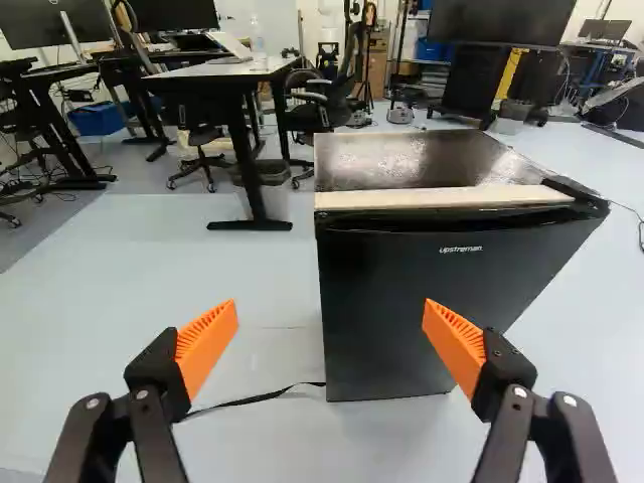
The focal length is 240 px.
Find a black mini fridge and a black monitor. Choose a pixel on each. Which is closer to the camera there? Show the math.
Black mini fridge: at (446, 216), depth: about 37.2 cm
Black monitor: at (513, 22), depth: about 267.5 cm
Comparison: 37.2 < 267.5
Closer to the camera: black mini fridge
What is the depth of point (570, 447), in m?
0.082
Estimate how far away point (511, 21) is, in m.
2.677
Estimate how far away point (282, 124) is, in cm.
209.7
